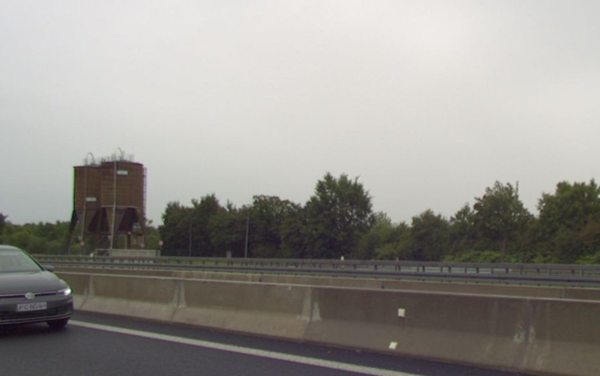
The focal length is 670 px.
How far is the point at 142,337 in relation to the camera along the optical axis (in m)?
10.7

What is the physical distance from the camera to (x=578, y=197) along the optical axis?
76535 mm

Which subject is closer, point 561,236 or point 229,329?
point 229,329

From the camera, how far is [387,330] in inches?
336

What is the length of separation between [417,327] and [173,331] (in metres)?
5.03

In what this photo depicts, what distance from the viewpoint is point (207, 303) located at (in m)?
11.6

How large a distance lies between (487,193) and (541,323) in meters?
54.2

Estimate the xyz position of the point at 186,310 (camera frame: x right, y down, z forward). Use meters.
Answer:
(-1.97, 2.11, 12.02)

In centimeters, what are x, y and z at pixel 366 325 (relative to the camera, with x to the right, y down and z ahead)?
(91, 177, 883)

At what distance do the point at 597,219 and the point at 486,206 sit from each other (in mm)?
26145

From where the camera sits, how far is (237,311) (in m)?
11.0

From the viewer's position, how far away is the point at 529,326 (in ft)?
23.4

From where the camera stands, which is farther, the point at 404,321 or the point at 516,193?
the point at 516,193

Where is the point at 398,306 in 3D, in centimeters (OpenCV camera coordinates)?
(129, 149, 855)

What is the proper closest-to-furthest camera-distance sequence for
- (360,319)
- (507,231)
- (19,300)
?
(360,319)
(19,300)
(507,231)

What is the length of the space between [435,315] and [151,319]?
6.39m

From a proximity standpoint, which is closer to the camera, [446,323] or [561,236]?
[446,323]

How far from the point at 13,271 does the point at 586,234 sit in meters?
69.1

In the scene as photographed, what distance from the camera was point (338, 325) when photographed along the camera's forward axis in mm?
9277

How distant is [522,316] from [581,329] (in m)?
0.70

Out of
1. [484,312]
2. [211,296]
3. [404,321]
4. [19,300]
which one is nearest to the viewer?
[484,312]

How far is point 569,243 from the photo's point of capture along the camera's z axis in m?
74.1

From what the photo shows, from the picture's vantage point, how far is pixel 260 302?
10.6m
